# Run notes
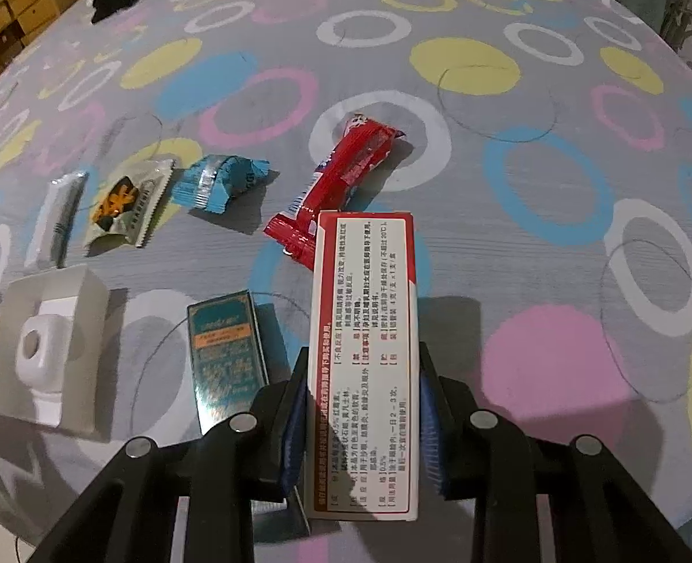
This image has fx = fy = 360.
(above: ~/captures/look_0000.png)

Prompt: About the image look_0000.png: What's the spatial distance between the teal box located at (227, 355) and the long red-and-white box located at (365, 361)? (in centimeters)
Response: Around 8.3 cm

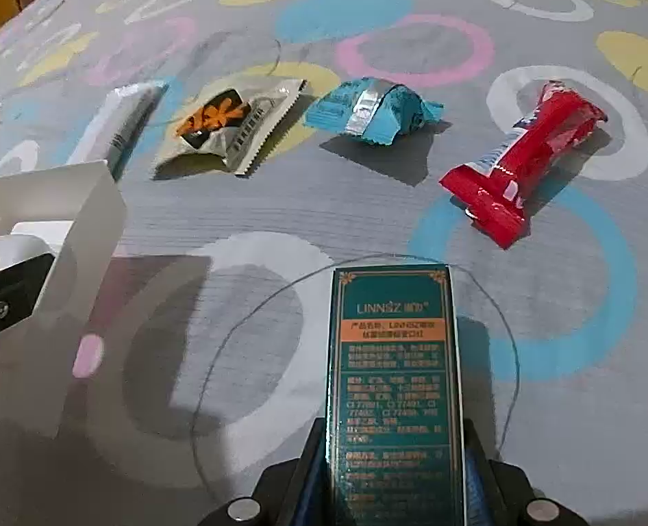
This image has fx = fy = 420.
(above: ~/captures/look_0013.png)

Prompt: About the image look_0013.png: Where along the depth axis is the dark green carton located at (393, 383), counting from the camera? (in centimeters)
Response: Around 10.3 cm

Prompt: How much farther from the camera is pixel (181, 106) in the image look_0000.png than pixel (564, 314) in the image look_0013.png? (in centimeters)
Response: 13.9 cm

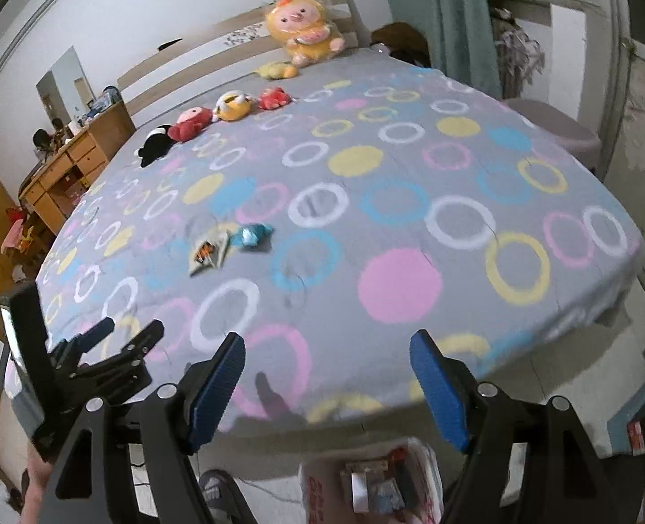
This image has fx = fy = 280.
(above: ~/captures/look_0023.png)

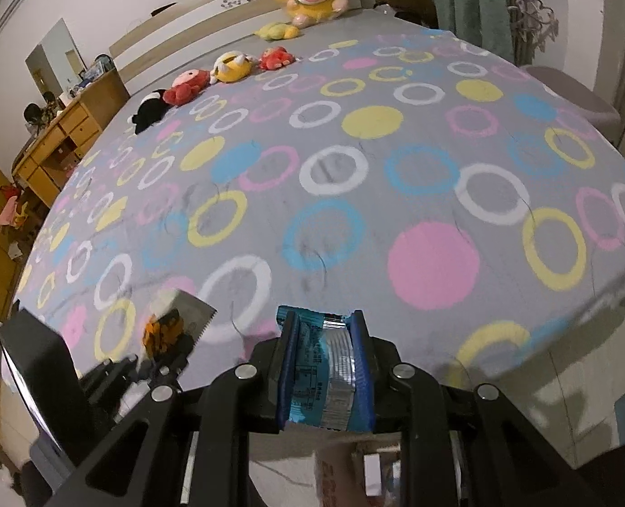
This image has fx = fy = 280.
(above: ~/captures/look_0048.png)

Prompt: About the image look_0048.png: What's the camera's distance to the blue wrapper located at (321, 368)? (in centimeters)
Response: Around 9.5 cm

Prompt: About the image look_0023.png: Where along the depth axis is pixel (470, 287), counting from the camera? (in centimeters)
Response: Around 28.7 cm

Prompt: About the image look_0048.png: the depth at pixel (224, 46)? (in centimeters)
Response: Around 142.2 cm

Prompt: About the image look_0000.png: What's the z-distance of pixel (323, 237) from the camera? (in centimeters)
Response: Around 11.6 cm

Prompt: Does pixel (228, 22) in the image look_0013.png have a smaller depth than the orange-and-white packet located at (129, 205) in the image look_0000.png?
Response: No

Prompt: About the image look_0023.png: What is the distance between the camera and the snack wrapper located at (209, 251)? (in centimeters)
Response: Around 41.7 cm

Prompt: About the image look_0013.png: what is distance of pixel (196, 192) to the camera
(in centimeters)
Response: Around 20.4 cm

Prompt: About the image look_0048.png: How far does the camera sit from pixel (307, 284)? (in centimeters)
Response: Around 29.3 cm

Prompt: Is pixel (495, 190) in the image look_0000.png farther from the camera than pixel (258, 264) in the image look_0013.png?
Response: Yes

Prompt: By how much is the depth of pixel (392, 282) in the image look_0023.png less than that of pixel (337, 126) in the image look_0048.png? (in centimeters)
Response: 13.9 cm

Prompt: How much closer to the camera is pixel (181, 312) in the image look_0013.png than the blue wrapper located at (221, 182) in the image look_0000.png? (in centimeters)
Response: 2.8 cm

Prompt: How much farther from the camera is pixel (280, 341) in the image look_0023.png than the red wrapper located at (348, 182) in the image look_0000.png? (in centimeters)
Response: 10.3 cm

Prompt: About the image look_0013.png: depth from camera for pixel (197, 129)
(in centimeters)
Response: Around 21.1 cm

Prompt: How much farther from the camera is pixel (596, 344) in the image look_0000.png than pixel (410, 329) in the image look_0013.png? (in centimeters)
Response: 4.9 cm

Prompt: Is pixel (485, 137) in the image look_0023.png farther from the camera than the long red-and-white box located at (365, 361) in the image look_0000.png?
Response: Yes

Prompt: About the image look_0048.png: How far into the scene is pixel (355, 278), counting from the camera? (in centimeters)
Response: Around 28.2 cm

